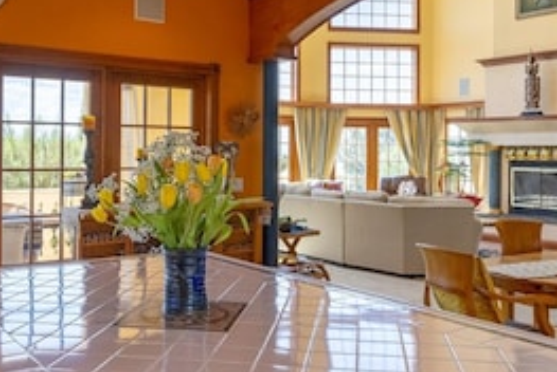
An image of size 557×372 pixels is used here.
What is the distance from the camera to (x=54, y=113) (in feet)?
14.0

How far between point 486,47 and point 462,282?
30.0ft

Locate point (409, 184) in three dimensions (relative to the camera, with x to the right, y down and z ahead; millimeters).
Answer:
(2081, -40, 9920)

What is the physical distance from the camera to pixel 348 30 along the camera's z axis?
38.3 feet

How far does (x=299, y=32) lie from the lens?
4658 mm

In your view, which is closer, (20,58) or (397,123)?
(20,58)

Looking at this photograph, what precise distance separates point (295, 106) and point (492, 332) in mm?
9763

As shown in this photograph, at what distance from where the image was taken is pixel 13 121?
4.09 m

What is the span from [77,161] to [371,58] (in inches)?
333

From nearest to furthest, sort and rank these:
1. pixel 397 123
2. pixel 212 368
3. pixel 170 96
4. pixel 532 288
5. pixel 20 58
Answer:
pixel 212 368 → pixel 532 288 → pixel 20 58 → pixel 170 96 → pixel 397 123

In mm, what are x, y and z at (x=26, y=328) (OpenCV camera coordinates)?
(-605, 339, 1465)

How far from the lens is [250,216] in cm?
485

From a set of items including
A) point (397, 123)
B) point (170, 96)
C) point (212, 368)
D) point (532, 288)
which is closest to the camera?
point (212, 368)

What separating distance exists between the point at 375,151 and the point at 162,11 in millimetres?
7819

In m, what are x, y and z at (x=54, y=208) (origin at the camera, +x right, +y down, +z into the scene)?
(-1.59, 0.15, 4.29)

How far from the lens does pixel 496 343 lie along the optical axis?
145cm

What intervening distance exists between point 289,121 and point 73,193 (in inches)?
280

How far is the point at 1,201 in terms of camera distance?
13.3 ft

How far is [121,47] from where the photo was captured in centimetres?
442

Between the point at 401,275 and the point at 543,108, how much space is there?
4.20m

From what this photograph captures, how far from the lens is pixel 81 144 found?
14.4 ft

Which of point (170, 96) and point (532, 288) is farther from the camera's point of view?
point (170, 96)
